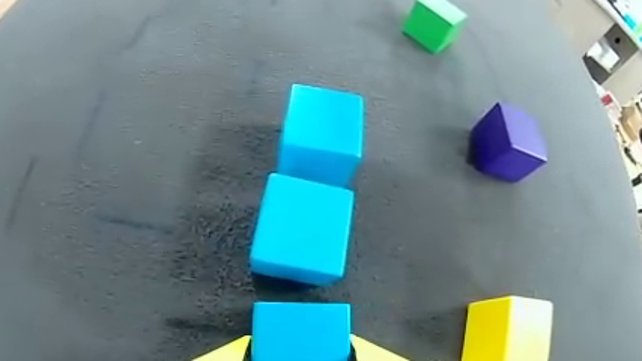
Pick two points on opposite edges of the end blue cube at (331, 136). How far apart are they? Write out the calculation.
Actual size ~ 3.0 cm
Edge pixels: (284, 129), (362, 142)
Size in the image = sqrt((362 - 284)**2 + (142 - 129)**2) = 79 px
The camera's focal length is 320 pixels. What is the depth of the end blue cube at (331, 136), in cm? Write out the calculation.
Depth = focal length * actual size / size in the image = 320 * 3.0 / 79 = 12.2 cm
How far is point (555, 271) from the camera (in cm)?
14.5
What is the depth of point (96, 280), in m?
0.114
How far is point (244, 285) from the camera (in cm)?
12.3
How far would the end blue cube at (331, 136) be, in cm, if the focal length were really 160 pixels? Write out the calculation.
Depth = focal length * actual size / size in the image = 160 * 3.0 / 79 = 6.1 cm
